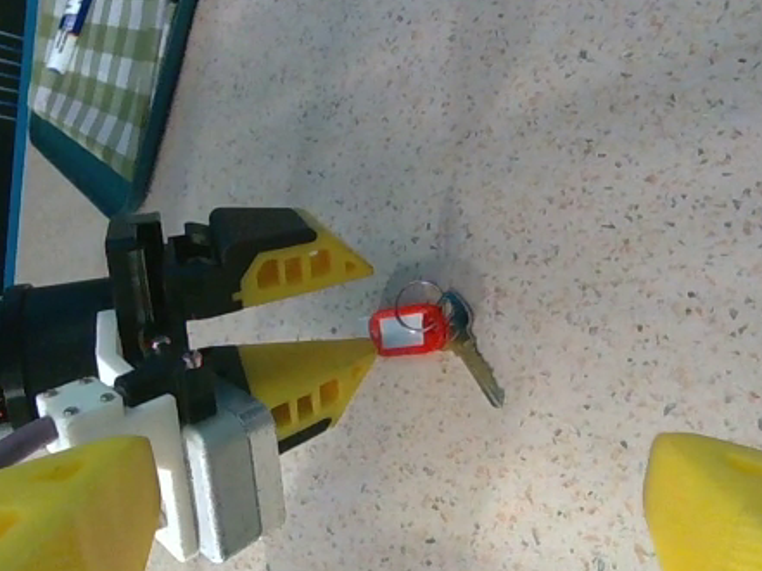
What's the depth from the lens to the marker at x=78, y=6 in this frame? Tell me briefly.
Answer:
It's roughly 64.7 cm from the lens.
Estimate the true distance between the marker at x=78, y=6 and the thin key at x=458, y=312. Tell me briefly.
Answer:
About 54.3 cm.
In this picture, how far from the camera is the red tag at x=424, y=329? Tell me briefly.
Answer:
Its depth is about 28.9 cm.
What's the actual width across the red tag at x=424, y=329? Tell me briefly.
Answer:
About 2.0 cm, judging by the image.
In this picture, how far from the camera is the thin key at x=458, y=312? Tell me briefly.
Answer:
Depth: 29.1 cm.
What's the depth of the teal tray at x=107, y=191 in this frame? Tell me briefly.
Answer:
Depth: 55.3 cm.
